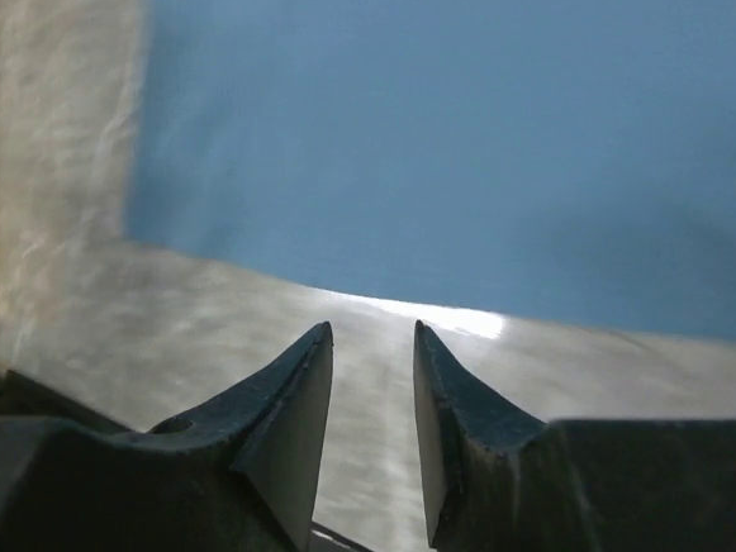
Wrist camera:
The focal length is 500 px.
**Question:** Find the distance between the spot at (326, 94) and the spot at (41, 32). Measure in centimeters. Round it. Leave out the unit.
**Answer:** 25

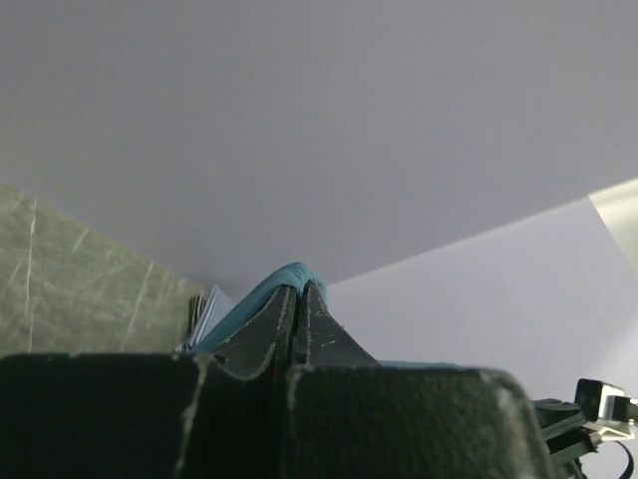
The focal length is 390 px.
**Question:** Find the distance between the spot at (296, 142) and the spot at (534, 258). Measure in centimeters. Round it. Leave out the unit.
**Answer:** 60

